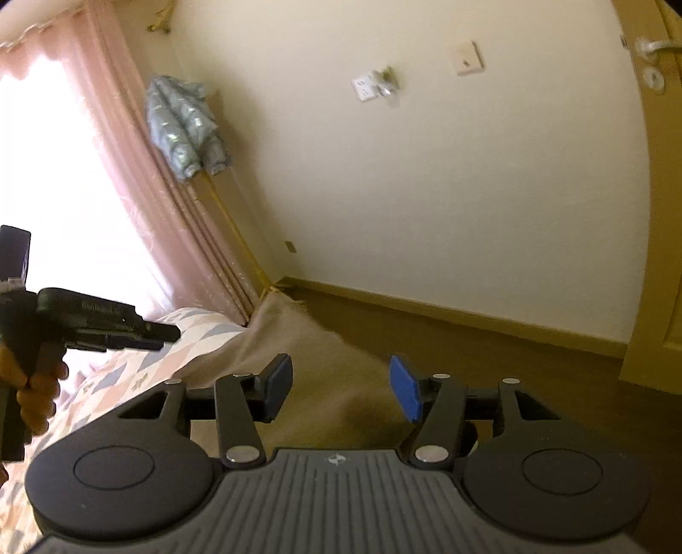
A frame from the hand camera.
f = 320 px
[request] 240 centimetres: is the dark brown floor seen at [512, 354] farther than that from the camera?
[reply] No.
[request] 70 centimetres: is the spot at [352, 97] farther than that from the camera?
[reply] Yes.
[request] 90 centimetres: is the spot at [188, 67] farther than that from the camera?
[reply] Yes.
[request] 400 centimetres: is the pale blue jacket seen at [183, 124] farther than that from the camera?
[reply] No.
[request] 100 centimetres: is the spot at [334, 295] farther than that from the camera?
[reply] Yes.
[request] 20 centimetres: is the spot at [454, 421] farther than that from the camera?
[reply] No.
